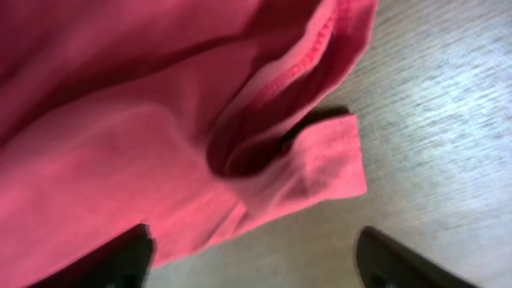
What would it take, sideways and vertically, for the arm to point at the red cloth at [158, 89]?
1) left 3.4 cm; up 5.0 cm
2) right 3.4 cm; down 5.0 cm
3) left 3.4 cm; down 5.0 cm
4) right 3.4 cm; up 5.0 cm
=> 1) left 3.4 cm; up 5.0 cm
If the gripper moves 0.91 cm in the direction it points, is it still short of the red cloth, or not?
1) No
2) Yes
=> 2) Yes
